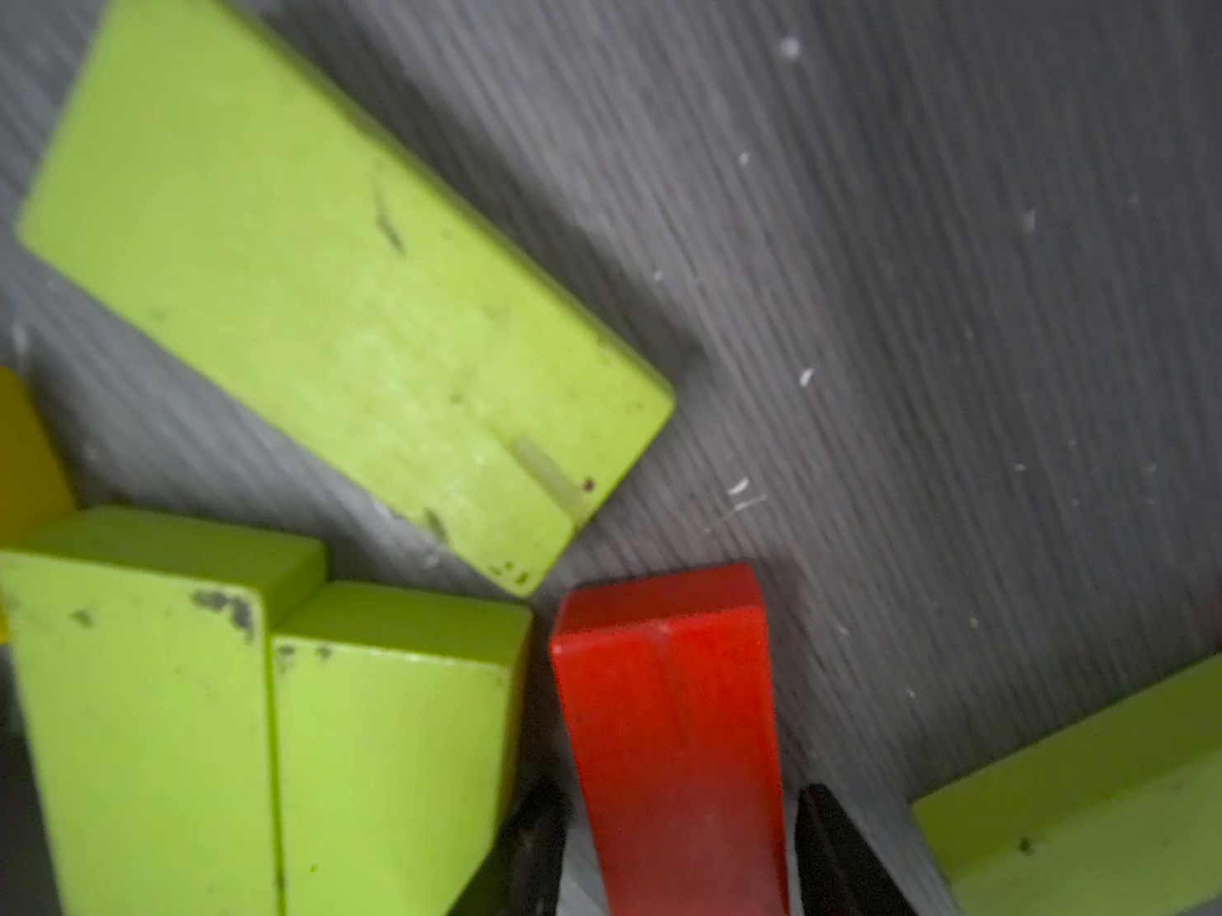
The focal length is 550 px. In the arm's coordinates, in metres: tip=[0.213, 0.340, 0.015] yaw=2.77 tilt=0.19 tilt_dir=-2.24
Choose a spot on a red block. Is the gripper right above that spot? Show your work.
Red block: pixel (670, 725)
Where the gripper would land: (691, 811)
Gap right in the picture: about -0.004 m
Gap up in the picture: about 0.026 m
Picture right, in the arm's axes = (cos(yaw), sin(yaw)) = (cos(2.77), sin(2.77)) = (-0.932, 0.363)
Picture up, in the arm's axes = (-sin(yaw), cos(yaw)) = (-0.363, -0.932)
Move = gap right * picture right + gap up * picture up = -0.004 * (-0.932, 0.363) + 0.026 * (-0.363, -0.932) = (-0.006, -0.026) m
Goal = tip + move = (0.213, 0.340) + (-0.006, -0.026) = (0.207, 0.314) m
Length of the move = sqrt((-0.006)^2 + (-0.026)^2) = 0.027 m
Lined up (within 0.02 m)? 0.027 >= 0.02, so no
